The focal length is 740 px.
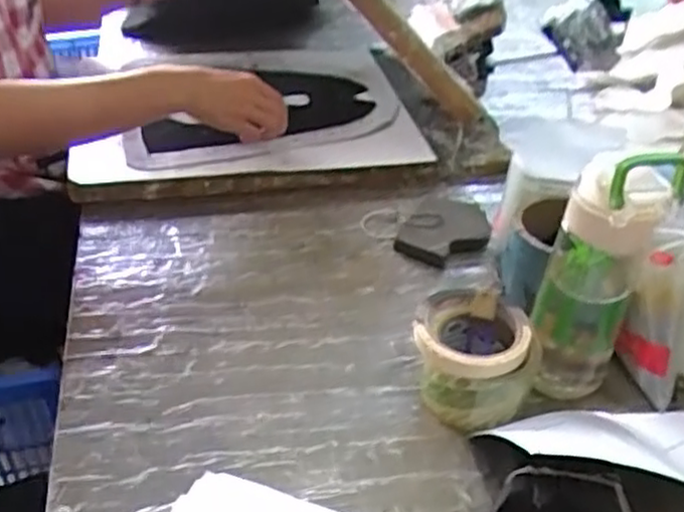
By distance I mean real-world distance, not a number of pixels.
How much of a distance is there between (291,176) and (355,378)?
1.024 feet

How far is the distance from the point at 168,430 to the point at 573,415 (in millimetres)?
339

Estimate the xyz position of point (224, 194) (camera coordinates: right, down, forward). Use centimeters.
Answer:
(-14.1, -7.4, 87.9)

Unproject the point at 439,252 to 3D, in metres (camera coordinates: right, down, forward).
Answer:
(0.103, -0.003, 0.797)

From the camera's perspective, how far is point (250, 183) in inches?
34.86

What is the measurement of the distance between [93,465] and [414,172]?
53.0 centimetres

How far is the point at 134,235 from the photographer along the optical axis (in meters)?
0.80

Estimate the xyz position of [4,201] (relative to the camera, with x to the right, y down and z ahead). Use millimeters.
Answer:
(-425, -69, 904)

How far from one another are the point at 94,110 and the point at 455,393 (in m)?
0.48

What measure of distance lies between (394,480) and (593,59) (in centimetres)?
70.3

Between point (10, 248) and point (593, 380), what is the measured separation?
71.2 cm

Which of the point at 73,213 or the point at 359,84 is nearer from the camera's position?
the point at 73,213

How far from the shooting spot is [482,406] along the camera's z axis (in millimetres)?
609

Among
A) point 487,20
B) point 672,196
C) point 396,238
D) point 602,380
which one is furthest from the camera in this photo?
point 487,20

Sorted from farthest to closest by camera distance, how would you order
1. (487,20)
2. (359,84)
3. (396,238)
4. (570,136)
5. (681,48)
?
(681,48) → (359,84) → (487,20) → (396,238) → (570,136)

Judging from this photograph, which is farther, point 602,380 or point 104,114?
point 104,114

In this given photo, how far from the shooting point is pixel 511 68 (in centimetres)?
116.2

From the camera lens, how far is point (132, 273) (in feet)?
2.49

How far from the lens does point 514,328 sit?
63.1cm

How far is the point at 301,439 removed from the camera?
60.5cm

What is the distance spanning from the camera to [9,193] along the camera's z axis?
0.91 metres

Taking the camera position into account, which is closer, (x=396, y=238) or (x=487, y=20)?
(x=396, y=238)

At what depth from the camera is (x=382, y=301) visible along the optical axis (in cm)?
75.1
